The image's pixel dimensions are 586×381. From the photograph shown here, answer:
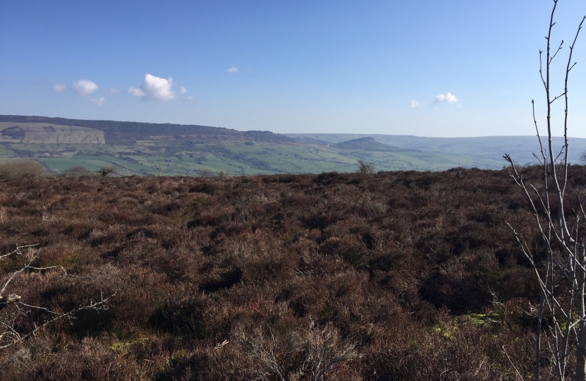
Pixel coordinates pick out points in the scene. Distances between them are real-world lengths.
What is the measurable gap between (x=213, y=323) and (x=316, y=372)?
148 centimetres

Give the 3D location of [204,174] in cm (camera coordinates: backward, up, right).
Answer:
(-3809, 194, -1082)

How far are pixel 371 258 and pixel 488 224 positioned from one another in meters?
3.02

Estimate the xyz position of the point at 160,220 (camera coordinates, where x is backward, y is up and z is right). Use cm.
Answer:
(-875, -84, -371)

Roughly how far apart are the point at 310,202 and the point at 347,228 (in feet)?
10.7

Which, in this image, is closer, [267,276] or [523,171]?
[267,276]

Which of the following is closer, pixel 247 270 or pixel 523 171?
pixel 247 270

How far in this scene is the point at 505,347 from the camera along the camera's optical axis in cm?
269

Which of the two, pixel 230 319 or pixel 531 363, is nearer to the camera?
pixel 531 363

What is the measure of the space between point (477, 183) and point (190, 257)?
10.4 metres

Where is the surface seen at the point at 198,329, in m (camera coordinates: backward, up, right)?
(-3.40, -1.52, -1.03)

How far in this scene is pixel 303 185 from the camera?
551 inches

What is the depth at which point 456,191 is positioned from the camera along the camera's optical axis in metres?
10.3

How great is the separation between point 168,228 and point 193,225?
76cm

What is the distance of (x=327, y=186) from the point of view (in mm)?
13281

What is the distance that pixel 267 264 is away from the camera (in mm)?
5031

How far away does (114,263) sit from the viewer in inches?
219

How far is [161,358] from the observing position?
9.45ft

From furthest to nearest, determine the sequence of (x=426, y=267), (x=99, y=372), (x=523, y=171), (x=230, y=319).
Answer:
(x=523, y=171)
(x=426, y=267)
(x=230, y=319)
(x=99, y=372)

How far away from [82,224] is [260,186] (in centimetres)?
750

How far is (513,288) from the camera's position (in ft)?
12.6

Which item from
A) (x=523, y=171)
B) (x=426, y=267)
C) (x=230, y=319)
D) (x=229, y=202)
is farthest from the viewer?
(x=523, y=171)

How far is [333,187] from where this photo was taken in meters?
12.8
